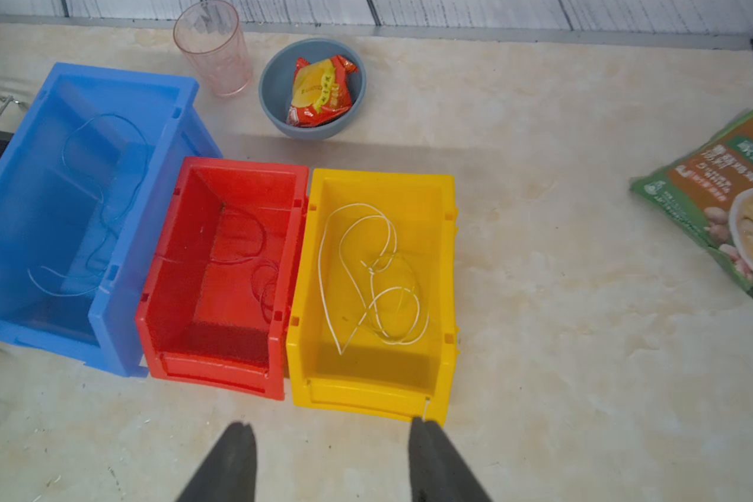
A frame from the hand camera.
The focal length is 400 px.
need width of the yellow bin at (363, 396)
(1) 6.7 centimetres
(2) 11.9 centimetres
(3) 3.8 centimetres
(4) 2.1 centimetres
2
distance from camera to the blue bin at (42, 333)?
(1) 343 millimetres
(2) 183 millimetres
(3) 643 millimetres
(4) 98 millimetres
1
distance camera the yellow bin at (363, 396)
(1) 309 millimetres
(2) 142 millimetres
1
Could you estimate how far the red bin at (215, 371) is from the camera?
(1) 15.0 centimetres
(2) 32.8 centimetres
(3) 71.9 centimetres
2
